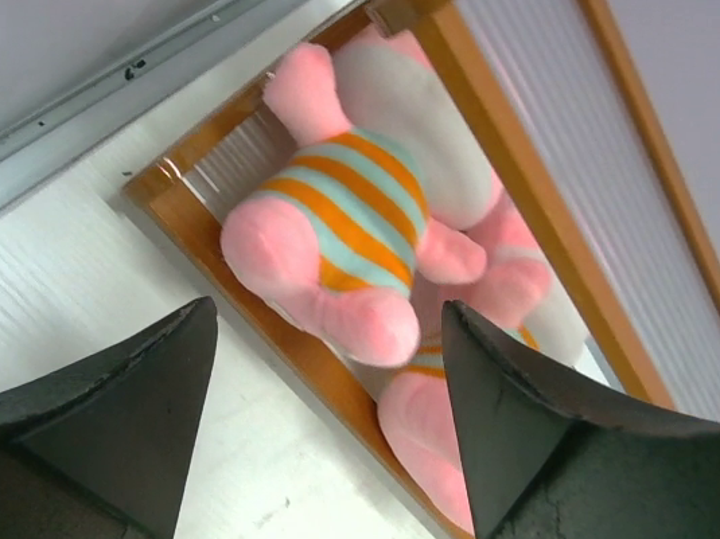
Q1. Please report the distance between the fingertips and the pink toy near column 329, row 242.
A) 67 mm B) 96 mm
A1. A

